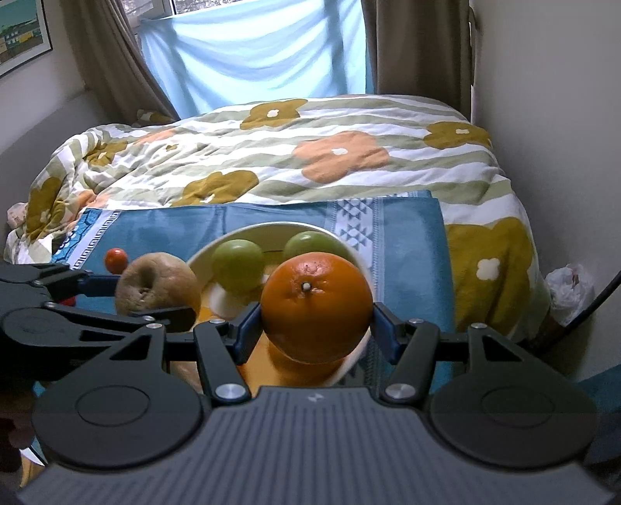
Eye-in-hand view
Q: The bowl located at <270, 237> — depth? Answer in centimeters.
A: about 31.4 cm
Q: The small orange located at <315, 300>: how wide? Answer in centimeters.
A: about 5.0 cm
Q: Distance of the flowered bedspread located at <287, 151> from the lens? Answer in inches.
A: about 34.5 in
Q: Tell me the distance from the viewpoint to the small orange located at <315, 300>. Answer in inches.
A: about 4.6 in
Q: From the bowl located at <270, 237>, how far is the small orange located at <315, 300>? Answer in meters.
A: about 0.204 m
